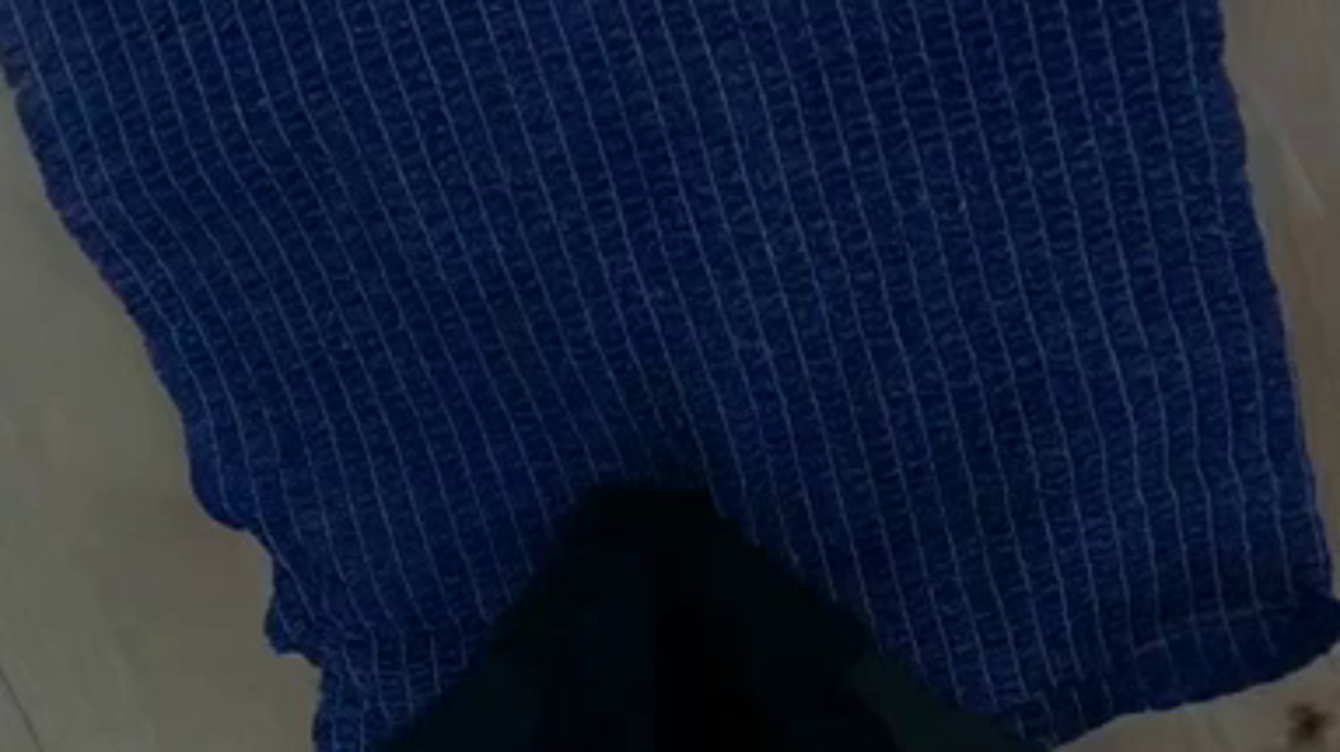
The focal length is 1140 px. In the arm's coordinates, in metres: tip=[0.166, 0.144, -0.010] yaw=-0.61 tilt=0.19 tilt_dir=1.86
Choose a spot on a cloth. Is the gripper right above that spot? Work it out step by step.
Cloth: at (607, 50)
Where the gripper would land: (664, 535)
Gap right in the picture ≈ -0.005 m
Gap up in the picture ≈ 0.045 m
Picture right, in the arm's axes = (cos(yaw), sin(yaw)) = (cos(-0.61), sin(-0.61)) = (0.820, -0.573)
Picture up, in the arm's axes = (-sin(yaw), cos(yaw)) = (0.573, 0.820)
Move = gap right × picture right + gap up × picture up = -0.005 × (0.820, -0.573) + 0.045 × (0.573, 0.820) = (0.022, 0.040) m
New position = tip + move = (0.166, 0.144) + (0.022, 0.040) = (0.188, 0.184) m
Length of the move = √(0.022² + 0.040²) = 0.046 m
Lined up (within 0.02 m)? 0.046 ≥ 0.02, so no
